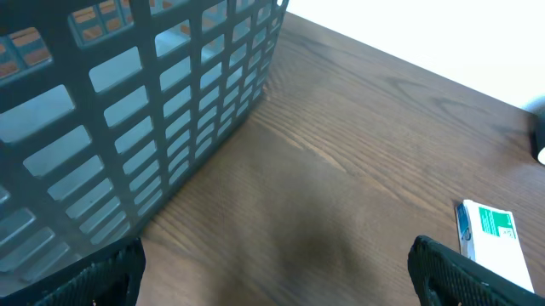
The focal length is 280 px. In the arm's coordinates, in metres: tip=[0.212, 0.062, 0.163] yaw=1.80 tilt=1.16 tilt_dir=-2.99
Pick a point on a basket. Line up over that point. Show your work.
Basket: at (133, 76)
Spot straight below the gripper: below the image
Gap right in the image ≈ -0.070 m
Gap up in the image ≈ 0.077 m
Image right, in the arm's axes = (cos(yaw), sin(yaw)) = (cos(1.80), sin(1.80)) = (-0.227, 0.974)
Image up, in the arm's axes = (-sin(yaw), cos(yaw)) = (-0.974, -0.227)
Move = gap right * image right + gap up * image up = -0.070 * (-0.227, 0.974) + 0.077 * (-0.974, -0.227) = (-0.059, -0.086) m
New position = tip + move = (0.212, 0.062) + (-0.059, -0.086) = (0.153, -0.024) m
Distance to move = sqrt((-0.059)^2 + (-0.086)^2) = 0.104 m
Lined up before moving (within 0.02 m)? 0.104 >= 0.02, so no
